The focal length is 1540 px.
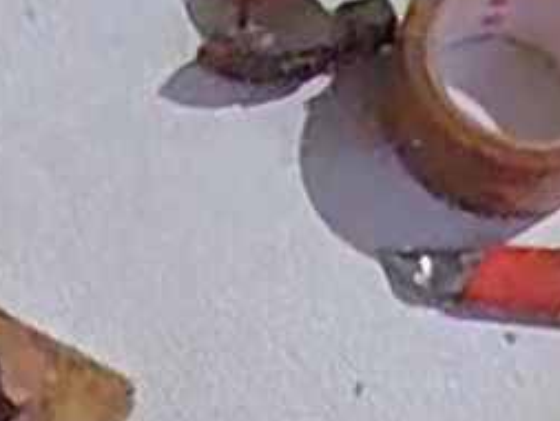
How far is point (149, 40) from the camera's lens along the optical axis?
0.653 metres

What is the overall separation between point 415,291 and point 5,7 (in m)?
0.211

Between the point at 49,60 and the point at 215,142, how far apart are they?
0.259 ft

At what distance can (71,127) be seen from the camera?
2.096ft

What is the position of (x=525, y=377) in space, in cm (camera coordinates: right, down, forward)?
(9.5, 6.5, 60.9)

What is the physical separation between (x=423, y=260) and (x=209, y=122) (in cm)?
10.5

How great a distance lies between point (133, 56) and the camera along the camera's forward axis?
0.649 metres

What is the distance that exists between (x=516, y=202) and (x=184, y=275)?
138mm

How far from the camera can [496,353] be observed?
2.012 feet

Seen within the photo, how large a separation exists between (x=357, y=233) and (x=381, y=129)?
46 mm

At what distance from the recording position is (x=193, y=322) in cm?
61.3

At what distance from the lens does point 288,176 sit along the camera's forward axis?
0.636 meters

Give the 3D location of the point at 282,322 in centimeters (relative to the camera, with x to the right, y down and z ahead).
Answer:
(0.1, 4.5, 61.7)

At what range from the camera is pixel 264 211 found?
63.2 centimetres

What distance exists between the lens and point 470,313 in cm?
62.1

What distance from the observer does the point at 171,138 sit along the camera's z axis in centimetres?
63.9

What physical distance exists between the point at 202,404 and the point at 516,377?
0.404ft

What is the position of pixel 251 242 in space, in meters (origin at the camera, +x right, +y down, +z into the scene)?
(-0.012, 0.013, 0.627)
